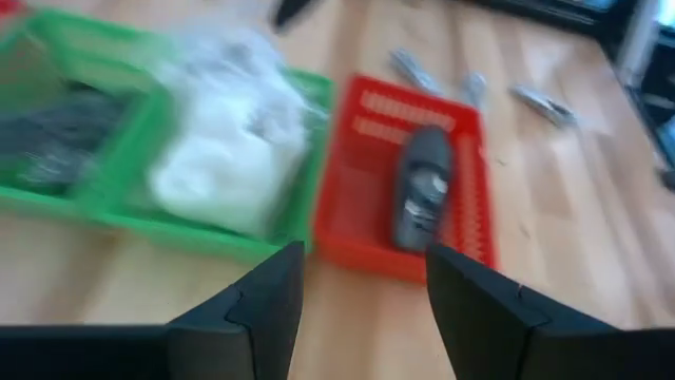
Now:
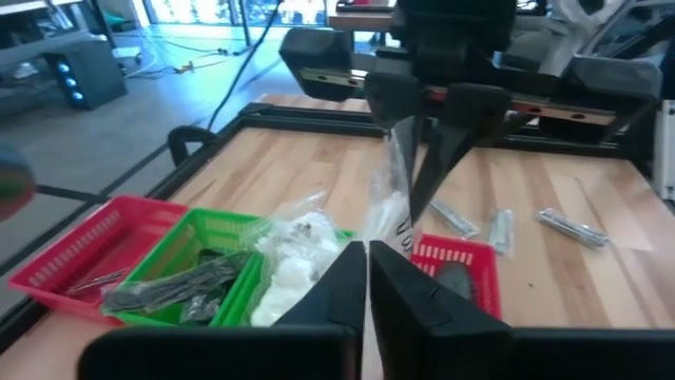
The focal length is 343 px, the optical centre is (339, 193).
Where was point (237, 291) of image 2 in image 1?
[126, 145]
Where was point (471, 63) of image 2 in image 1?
moved
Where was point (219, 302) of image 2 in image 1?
[96, 159]
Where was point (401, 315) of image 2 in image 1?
on the gripper
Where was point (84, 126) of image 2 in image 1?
out of view
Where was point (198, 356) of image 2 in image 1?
on the gripper
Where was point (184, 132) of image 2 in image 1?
out of view
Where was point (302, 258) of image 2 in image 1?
[232, 96]
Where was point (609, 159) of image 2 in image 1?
[578, 35]
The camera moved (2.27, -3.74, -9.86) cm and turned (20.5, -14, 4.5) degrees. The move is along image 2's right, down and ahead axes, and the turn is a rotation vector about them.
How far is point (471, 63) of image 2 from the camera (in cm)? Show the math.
Same point in image 1: it moved, so can't triangulate
Estimated depth ~ 17.4 cm
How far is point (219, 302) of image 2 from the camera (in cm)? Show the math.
Same point in image 1: (96, 159)
Lens distortion: small
With the camera's turn undone = (96, 159) rotated by (-20.5, 14, -4.5) degrees = (202, 295)
Disparity in x = 202 - 219 = -17 px
Pixels from centre = 202 - 339 = -137 px
Depth = (focal length * move right - pixels from centre * move ahead) / disparity = (343 * 2.27 - (-137) * (-9.86)) / (-17) = (778.61 - 1350.82) / (-17) = -572.21 / (-17) = 33.7 cm
